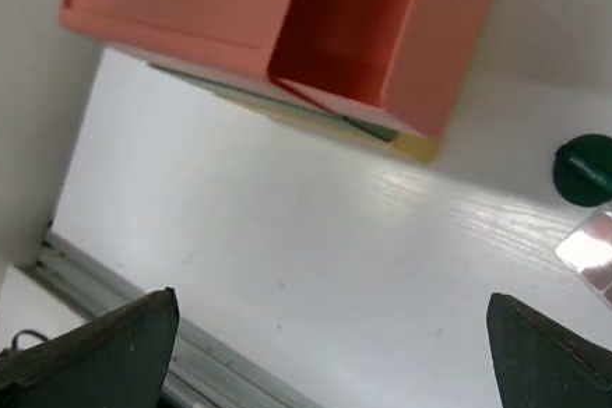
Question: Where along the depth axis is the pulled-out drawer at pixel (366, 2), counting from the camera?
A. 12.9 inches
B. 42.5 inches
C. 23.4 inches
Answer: A

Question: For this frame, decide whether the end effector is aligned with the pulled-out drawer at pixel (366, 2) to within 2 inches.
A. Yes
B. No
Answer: A

